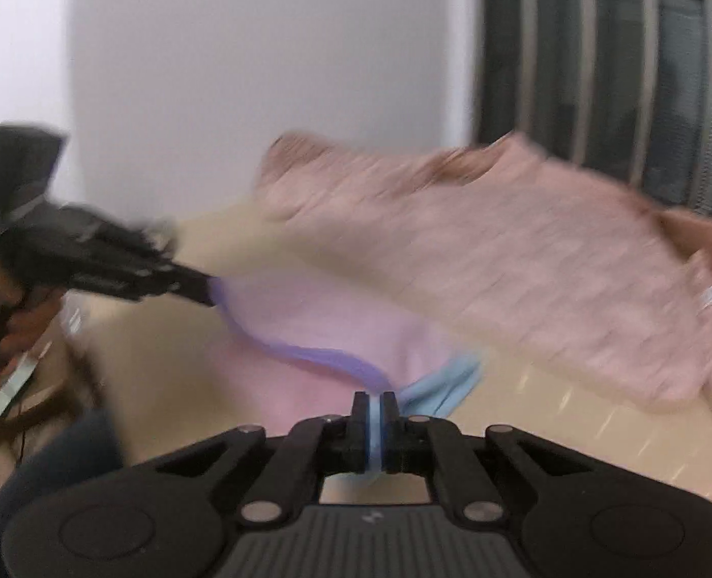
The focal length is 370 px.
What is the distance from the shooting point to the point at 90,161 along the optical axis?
18.13 inches

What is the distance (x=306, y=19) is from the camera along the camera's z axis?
0.58m

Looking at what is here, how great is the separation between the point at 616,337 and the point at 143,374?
15.24 inches

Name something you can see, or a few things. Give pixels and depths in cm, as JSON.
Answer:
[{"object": "quilted jacket", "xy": [528, 258], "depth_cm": 39.4}]

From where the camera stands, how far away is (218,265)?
1.366 ft

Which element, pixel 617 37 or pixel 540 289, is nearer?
pixel 540 289

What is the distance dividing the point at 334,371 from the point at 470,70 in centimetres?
91.7

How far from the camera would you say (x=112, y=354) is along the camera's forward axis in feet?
0.92

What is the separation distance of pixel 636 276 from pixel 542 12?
2.032 ft

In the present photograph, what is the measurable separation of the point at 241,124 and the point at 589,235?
0.59 metres

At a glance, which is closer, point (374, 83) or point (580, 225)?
point (580, 225)

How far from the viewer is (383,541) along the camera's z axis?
0.151 ft

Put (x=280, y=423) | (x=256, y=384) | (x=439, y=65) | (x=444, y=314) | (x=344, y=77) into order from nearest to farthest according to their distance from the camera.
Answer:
(x=280, y=423) → (x=256, y=384) → (x=444, y=314) → (x=344, y=77) → (x=439, y=65)

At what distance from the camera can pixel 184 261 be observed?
434 mm

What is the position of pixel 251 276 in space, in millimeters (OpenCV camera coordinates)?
(-107, -13, 383)

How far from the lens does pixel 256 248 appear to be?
17.72 inches

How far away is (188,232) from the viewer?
1.700 ft

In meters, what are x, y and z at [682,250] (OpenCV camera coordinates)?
(0.496, -0.069, 0.423)
